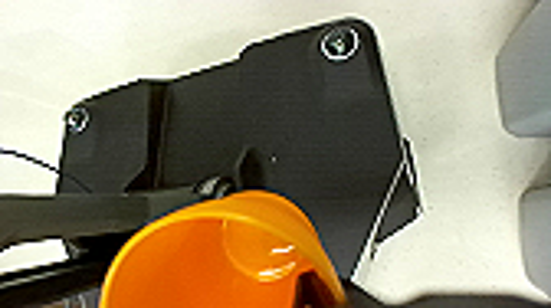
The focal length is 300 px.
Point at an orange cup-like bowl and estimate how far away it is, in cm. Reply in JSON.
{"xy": [227, 253], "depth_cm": 16.3}
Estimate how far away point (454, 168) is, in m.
0.623
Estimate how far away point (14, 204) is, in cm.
21.0
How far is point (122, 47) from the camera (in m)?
0.974
